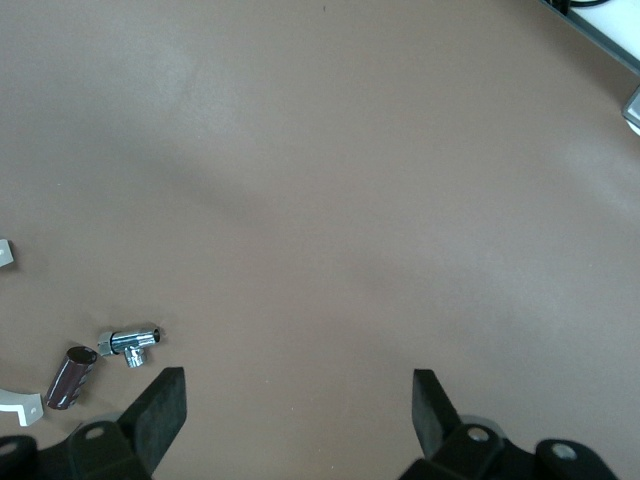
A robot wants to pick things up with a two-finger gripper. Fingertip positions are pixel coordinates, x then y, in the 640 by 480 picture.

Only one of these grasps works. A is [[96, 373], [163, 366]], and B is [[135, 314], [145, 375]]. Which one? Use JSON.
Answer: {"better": "B", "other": "slips"}

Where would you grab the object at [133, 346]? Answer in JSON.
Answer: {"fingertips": [[129, 319], [138, 371]]}

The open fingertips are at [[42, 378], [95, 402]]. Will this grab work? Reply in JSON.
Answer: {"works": true}

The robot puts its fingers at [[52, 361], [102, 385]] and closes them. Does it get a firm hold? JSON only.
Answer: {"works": true}

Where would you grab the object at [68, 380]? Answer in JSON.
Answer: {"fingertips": [[55, 365], [97, 384]]}

